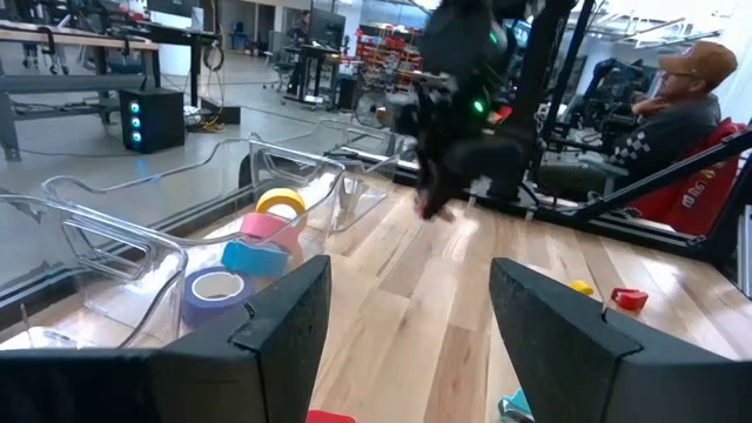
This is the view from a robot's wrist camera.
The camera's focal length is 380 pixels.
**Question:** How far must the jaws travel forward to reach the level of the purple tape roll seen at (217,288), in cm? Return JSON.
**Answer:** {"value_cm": 19.4}

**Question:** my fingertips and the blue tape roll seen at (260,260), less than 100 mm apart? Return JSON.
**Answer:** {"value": false}

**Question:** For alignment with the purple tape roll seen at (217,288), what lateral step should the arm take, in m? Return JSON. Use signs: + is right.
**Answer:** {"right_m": -0.152}

